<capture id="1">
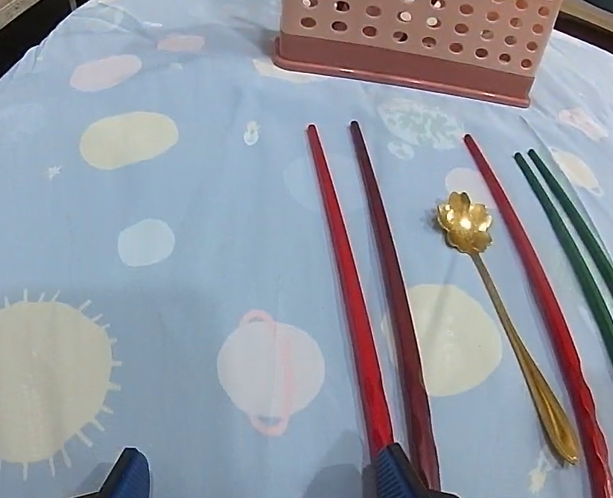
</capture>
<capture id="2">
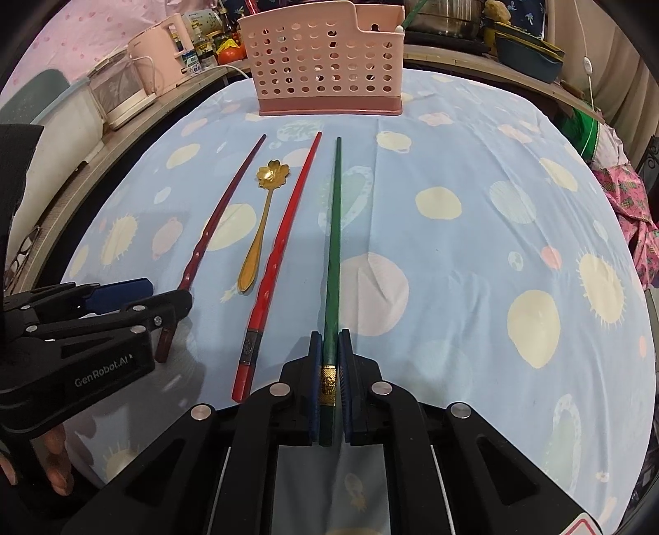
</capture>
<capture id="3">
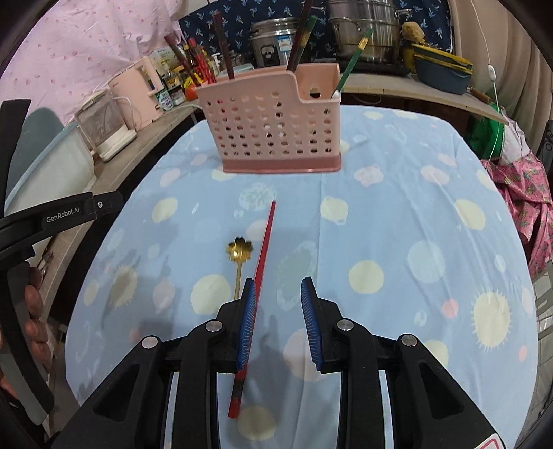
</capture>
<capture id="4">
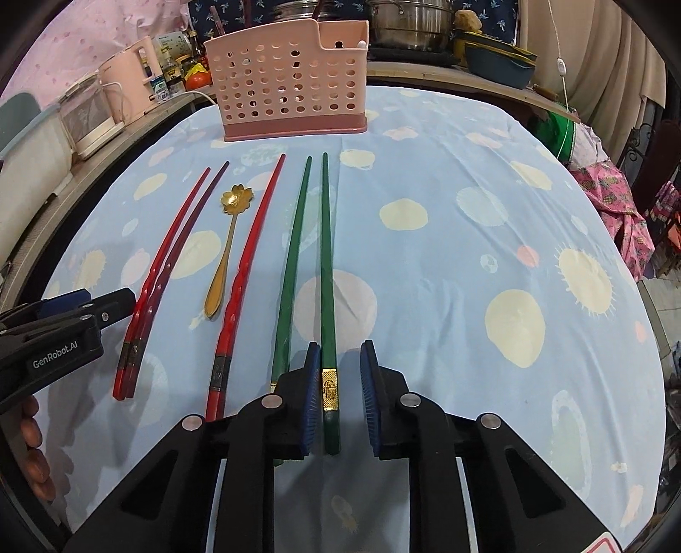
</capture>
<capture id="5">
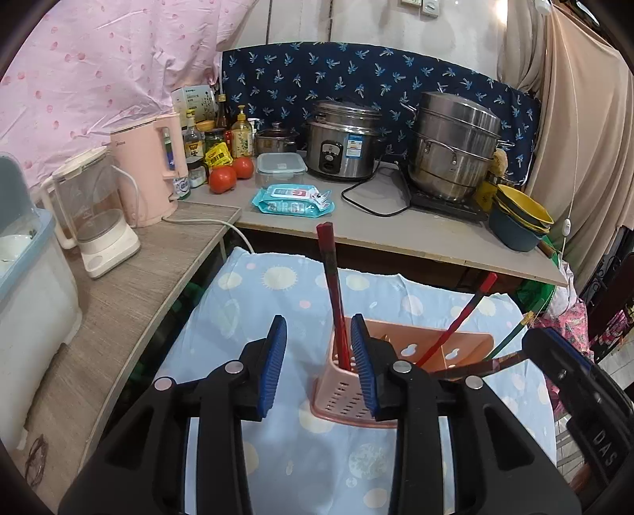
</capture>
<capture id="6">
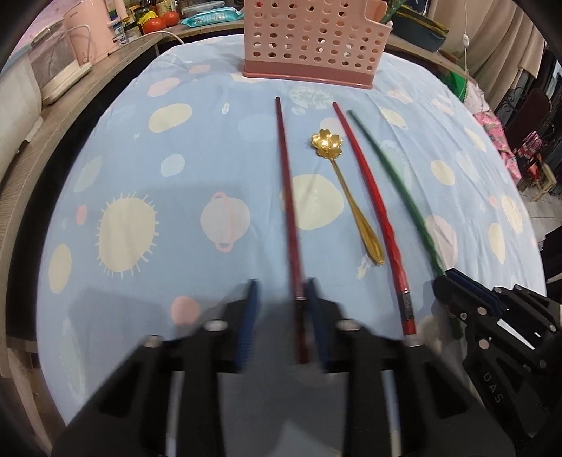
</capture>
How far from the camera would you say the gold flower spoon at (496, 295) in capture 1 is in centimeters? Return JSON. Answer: {"result_cm": 17.4}
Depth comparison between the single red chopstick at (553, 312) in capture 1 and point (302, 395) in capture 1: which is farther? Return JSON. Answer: {"result": "single red chopstick at (553, 312) in capture 1"}
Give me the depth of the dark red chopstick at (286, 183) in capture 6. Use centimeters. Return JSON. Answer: {"result_cm": 15.9}
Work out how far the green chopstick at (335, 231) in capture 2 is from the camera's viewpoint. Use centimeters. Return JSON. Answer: {"result_cm": 16.1}
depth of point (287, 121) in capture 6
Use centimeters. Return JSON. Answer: {"result_cm": 19.0}
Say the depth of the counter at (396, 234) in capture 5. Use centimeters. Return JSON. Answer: {"result_cm": 57.6}
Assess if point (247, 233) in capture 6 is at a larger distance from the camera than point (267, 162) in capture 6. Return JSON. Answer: {"result": false}
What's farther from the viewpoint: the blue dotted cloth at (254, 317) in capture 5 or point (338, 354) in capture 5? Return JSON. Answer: {"result": "blue dotted cloth at (254, 317) in capture 5"}
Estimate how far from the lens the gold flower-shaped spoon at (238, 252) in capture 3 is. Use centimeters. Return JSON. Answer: {"result_cm": 22.4}
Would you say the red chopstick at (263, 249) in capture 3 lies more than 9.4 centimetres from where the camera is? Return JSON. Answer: {"result": true}
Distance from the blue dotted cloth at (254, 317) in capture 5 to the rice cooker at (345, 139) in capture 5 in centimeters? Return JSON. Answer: {"result_cm": 58.4}
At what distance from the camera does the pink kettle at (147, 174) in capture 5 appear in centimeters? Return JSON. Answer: {"result_cm": 41.6}
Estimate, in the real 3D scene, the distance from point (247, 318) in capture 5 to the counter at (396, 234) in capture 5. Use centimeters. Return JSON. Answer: {"result_cm": 40.0}
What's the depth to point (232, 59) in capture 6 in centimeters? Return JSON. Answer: {"result_cm": 25.6}
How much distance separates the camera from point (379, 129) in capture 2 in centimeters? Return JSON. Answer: {"result_cm": 22.5}
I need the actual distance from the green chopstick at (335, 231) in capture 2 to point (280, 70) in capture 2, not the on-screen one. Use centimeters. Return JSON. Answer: {"result_cm": 23.0}
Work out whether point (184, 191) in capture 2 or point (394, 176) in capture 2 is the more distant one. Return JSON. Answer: {"result": "point (184, 191) in capture 2"}
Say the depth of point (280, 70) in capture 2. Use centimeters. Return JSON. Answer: {"result_cm": 22.3}
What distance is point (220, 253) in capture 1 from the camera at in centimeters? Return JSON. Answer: {"result_cm": 17.5}
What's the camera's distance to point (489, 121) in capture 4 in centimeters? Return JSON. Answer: {"result_cm": 31.5}
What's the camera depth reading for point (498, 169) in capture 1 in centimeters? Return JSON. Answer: {"result_cm": 23.1}
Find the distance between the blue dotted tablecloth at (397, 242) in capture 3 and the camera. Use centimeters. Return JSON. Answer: {"result_cm": 20.0}
